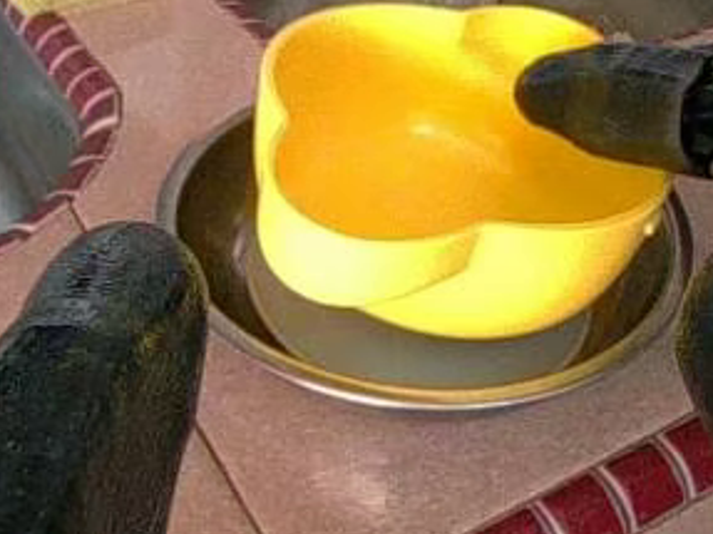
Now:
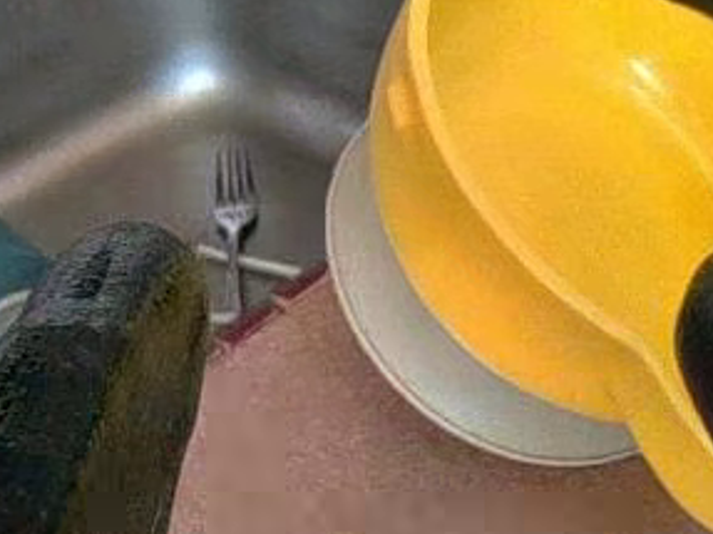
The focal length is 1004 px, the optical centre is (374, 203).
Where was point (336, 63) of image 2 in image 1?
[2, 140]
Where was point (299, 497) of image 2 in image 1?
out of view
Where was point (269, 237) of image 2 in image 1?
out of view
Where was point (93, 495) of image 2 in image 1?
on the gripper
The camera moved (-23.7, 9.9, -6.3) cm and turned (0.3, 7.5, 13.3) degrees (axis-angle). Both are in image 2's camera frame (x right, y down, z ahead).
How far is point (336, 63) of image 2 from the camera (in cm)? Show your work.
In image 1: (2, 140)
Lens distortion: small
Corrected for the turn = (2, 140) rotated by (-0.3, -7.5, -13.3) degrees = (-159, 250)
Parallax in x = -159 − 336 = -495 px
Pixels from centre = -159 − 374 = -533 px
Depth = (focal length × move right − pixels from centre × move ahead) / parallax = (1004 × (-23.7) − (-533) × (-6.3)) / (-495) = (-23794.8 − 3357.9) / (-495) = -27152.7 / (-495) = 54.9 cm
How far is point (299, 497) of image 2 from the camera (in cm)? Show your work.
In image 1: out of view, so can't triangulate
Estimated depth ≈ 21.1 cm
